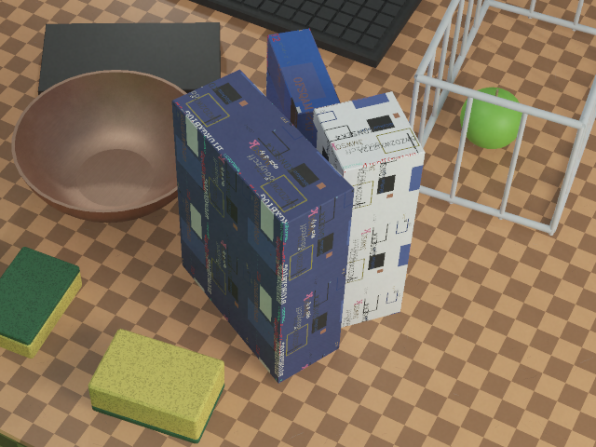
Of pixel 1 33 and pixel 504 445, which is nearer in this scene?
pixel 504 445

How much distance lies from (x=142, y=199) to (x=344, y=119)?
0.920ft

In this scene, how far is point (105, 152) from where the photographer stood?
4.038 ft

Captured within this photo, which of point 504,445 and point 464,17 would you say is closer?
point 504,445

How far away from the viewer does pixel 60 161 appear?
1214 millimetres

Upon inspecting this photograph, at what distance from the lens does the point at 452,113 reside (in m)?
1.28

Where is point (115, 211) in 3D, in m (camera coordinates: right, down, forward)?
(-0.157, -0.010, 1.114)

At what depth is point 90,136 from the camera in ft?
4.05

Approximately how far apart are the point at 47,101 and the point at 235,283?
28.9cm

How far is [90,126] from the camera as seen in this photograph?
123.6 centimetres

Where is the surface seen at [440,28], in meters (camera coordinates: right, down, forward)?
(0.126, -0.173, 1.145)

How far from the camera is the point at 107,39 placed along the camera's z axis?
1299 mm

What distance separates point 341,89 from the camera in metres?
1.30

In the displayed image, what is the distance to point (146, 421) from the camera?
40.77 inches

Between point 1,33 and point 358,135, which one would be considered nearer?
point 358,135

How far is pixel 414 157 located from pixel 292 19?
417 mm

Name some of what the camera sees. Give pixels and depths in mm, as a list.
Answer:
- sponge [34, 299]: 1090 mm

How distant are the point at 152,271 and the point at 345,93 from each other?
0.29 metres
